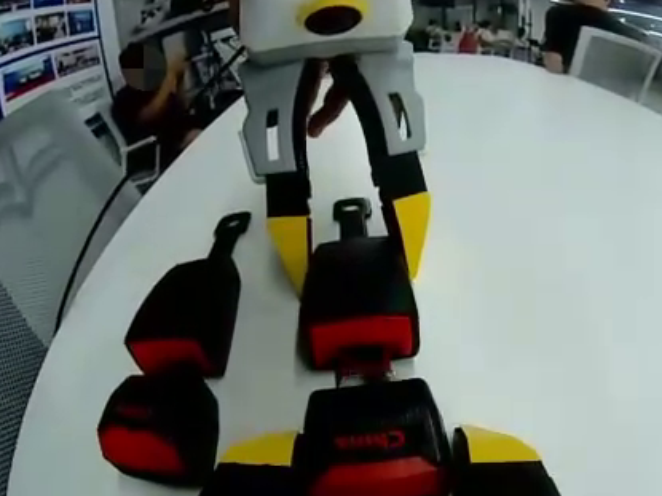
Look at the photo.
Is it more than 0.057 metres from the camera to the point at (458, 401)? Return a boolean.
True
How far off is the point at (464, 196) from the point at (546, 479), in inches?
Around 9.0 inches.
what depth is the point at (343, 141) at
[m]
0.395 metres or so.
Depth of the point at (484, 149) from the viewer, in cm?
Close to 33.5 centimetres.
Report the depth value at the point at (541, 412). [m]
Maybe 0.109 metres.
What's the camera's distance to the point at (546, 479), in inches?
Somewhere near 2.2 inches.
